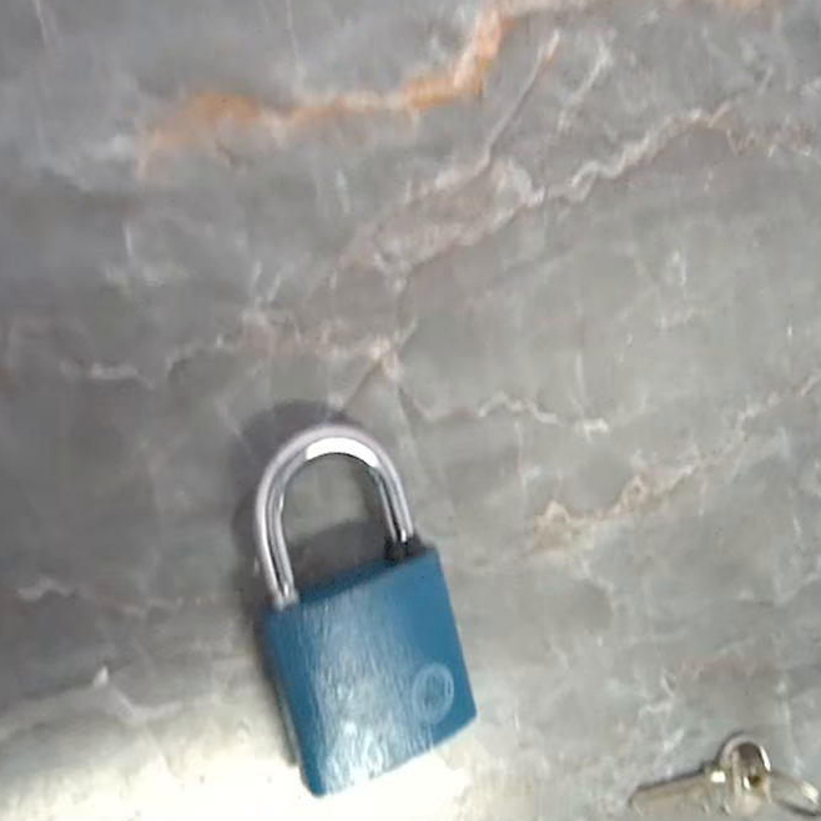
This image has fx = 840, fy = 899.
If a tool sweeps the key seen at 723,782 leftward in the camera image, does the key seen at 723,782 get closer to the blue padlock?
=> yes
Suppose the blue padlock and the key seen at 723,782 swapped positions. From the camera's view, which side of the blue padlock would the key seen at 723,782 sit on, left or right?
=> left
